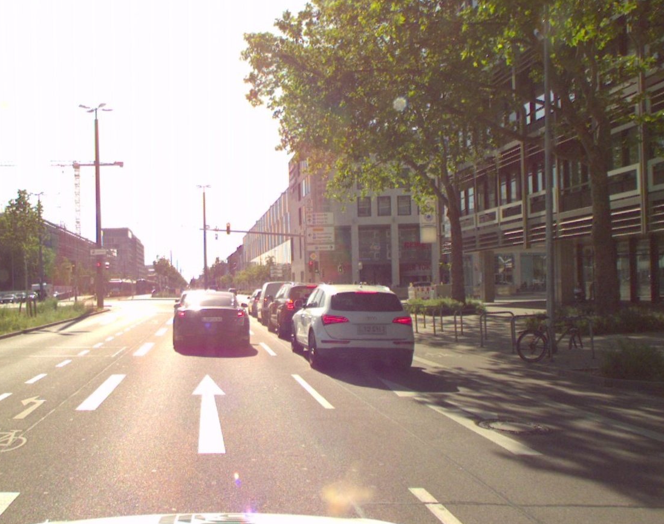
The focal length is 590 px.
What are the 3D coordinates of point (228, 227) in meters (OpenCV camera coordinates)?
(-7.68, -2.42, 41.49)

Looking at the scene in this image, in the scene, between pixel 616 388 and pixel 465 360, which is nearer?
pixel 616 388

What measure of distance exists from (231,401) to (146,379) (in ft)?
7.51

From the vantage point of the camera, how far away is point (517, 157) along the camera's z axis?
112ft

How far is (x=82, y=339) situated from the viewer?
15945 millimetres

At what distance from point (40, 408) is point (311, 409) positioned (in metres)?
3.46

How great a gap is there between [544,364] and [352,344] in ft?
13.9

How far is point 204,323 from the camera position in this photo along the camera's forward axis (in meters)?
14.0

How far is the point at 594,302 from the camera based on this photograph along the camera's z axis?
20.8m

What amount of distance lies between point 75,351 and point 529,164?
2448 centimetres

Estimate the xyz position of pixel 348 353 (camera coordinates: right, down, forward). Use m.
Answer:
(0.17, 1.65, 10.95)

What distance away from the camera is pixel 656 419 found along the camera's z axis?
7.84m

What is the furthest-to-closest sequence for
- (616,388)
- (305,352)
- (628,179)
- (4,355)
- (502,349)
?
(628,179) → (502,349) → (305,352) → (4,355) → (616,388)

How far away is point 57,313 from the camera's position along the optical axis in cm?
2539

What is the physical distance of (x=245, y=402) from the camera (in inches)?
299

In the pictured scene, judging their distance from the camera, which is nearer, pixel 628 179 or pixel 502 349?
pixel 502 349

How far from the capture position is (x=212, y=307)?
1421 centimetres

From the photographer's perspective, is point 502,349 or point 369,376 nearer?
point 369,376

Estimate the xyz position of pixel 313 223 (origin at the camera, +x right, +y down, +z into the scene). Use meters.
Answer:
(-1.79, -2.71, 43.01)

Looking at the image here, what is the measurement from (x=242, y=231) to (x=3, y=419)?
3622 centimetres

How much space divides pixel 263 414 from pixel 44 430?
250 cm

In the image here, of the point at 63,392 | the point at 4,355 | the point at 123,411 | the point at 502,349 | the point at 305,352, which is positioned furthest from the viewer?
the point at 502,349

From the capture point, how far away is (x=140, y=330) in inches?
774
